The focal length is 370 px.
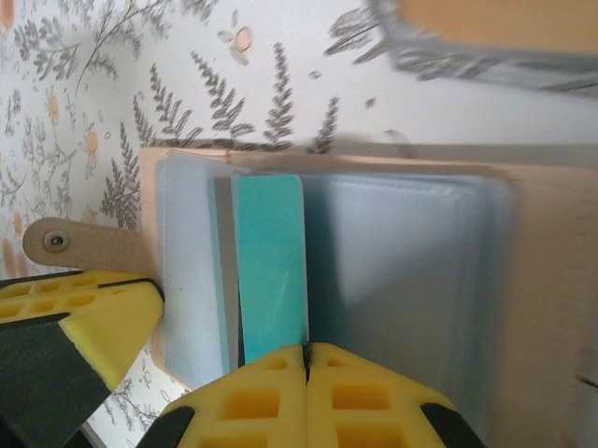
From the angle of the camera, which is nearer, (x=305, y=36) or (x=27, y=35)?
(x=305, y=36)

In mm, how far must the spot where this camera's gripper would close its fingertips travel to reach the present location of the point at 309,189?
47

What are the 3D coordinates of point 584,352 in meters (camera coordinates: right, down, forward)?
(0.056, 0.025, 0.071)

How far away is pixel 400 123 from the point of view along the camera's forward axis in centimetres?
9.0

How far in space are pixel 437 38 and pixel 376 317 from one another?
68mm

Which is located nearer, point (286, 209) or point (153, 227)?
point (286, 209)

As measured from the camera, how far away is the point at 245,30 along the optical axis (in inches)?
4.71

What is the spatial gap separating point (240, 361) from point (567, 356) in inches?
3.74

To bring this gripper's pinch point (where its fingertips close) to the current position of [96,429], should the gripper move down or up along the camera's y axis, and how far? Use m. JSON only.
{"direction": "down", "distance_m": 0.104}

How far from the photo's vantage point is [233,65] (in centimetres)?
12.5

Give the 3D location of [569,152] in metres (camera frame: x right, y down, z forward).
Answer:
(0.052, -0.014, 0.070)

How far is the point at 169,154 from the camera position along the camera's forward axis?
0.150 metres

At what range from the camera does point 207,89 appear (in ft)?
0.440

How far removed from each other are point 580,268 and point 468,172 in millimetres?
29

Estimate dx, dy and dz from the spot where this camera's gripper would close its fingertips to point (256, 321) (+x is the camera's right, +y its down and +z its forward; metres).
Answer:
(-0.013, -0.010, 0.004)

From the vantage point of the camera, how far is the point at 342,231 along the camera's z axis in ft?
0.322

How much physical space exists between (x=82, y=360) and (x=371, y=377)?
0.112 m

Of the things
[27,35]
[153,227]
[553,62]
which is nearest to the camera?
[553,62]

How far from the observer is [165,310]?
0.163 meters

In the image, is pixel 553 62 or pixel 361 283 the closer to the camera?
pixel 553 62

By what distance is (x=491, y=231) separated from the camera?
0.249ft

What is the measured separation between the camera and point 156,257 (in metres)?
0.167

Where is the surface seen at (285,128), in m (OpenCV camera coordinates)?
(-0.005, -0.030, 0.113)

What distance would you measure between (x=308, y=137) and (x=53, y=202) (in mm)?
221

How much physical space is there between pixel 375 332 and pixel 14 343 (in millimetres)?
118

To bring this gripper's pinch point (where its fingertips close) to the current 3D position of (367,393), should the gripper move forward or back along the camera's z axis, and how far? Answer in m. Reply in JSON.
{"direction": "back", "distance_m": 0.022}

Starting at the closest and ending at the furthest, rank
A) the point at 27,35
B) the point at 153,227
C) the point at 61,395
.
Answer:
the point at 61,395 → the point at 153,227 → the point at 27,35
